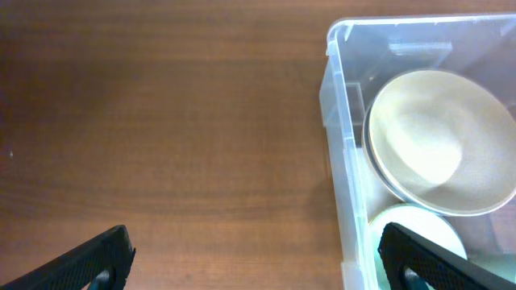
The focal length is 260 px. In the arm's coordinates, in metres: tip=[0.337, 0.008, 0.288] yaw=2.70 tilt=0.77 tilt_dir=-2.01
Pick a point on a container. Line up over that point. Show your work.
Container: pixel (380, 47)
Spot straight below the gripper: (257, 233)
Error right in the image ≈ 0.170 m
Error up in the image ≈ 0.245 m
Image right, in the arm's axes = (cos(yaw), sin(yaw)) = (cos(2.70), sin(2.70)) = (-0.904, 0.427)
Image up, in the arm's axes = (-sin(yaw), cos(yaw)) = (-0.427, -0.904)
Move = error right × image right + error up × image up = 0.170 × (-0.904, 0.427) + 0.245 × (-0.427, -0.904) = (-0.258, -0.149) m
Target = tip + move = (0.337, 0.008) + (-0.258, -0.149) = (0.079, -0.141) m
Distance to move = √((-0.258)² + (-0.149)²) = 0.298 m
Already lined up (within 0.02 m)? 0.298 ≥ 0.02, so no
